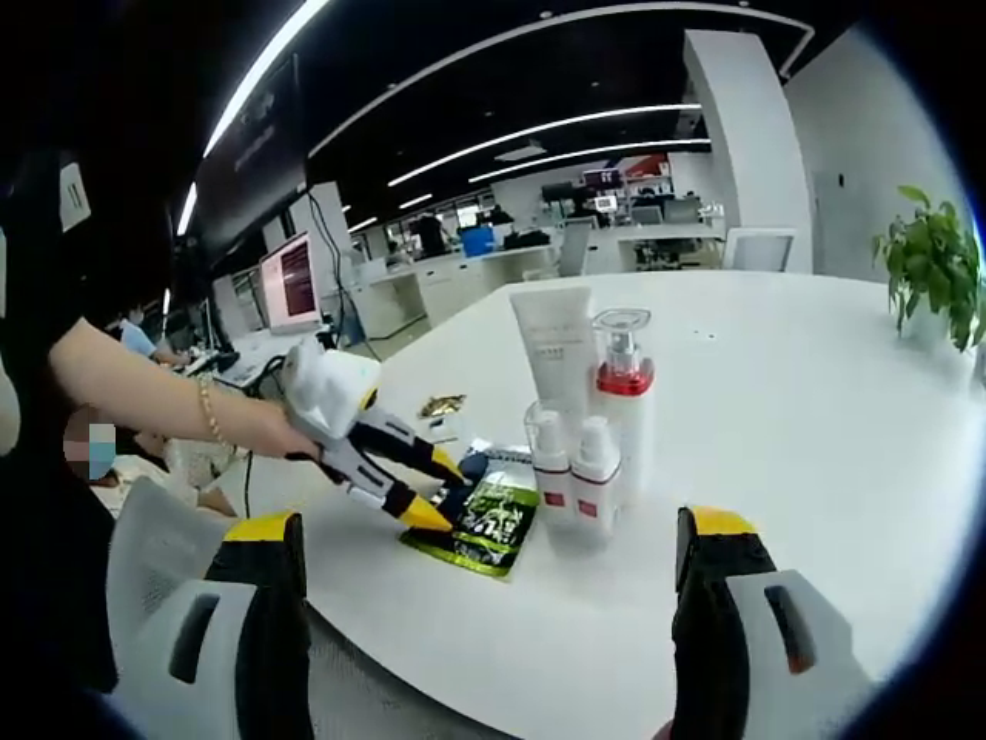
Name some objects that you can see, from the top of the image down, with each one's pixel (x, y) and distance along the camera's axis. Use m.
computer monitor: [609, 179]; 4.208 m
computer monitor: [556, 191]; 4.785 m
office chair: [678, 210]; 3.039 m
office chair: [652, 215]; 3.326 m
blue box: [476, 241]; 2.833 m
office chair: [572, 261]; 2.075 m
computer monitor: [290, 292]; 0.725 m
white squeeze tube: [555, 324]; 0.228 m
small white bottle: [549, 455]; 0.210 m
small white bottle: [596, 463]; 0.190 m

